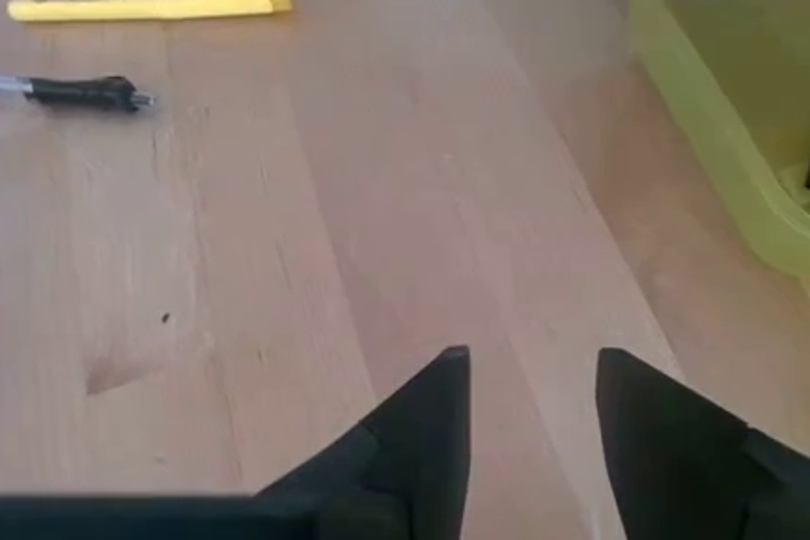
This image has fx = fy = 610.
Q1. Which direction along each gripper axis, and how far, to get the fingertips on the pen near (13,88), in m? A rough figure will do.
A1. left: 0.21, up: 0.04, forward: 0.17

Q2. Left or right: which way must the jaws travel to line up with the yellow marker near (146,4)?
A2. left

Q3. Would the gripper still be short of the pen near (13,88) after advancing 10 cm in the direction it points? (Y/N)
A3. Y

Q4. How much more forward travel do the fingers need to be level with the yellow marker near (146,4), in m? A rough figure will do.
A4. 0.20

